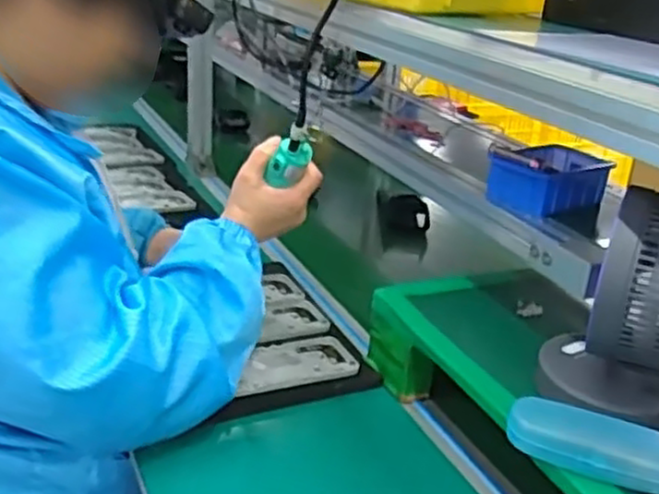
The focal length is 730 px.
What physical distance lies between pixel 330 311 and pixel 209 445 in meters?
0.312

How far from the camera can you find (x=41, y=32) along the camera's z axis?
73.2 cm

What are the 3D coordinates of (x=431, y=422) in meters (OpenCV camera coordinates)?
(0.116, 0.199, 0.821)

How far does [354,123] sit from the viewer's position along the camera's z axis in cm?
128.4

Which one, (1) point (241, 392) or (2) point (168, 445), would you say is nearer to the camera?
(2) point (168, 445)

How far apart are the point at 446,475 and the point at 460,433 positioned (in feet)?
0.283

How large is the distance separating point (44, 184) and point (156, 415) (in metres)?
0.231

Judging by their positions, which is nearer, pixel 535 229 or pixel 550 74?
pixel 550 74

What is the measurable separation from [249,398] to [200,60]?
0.847m

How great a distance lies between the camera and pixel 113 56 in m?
0.802

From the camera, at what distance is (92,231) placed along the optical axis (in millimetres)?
703

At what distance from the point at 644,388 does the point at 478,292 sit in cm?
24.2

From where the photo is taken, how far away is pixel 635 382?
662 millimetres

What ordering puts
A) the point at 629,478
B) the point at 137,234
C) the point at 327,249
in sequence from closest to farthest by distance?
the point at 629,478 < the point at 137,234 < the point at 327,249

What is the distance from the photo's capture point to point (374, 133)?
1.279 metres

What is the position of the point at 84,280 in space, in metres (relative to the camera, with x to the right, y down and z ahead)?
(-0.223, 0.030, 0.683)

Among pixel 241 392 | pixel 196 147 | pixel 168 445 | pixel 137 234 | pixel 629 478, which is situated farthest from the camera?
pixel 196 147

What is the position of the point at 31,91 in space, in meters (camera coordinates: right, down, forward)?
(-0.300, -0.157, 0.758)

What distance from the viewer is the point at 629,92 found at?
0.560 meters

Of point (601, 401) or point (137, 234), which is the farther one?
point (137, 234)

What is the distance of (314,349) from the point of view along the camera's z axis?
900mm

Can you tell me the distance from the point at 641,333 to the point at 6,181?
552mm

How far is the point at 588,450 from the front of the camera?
0.593 meters
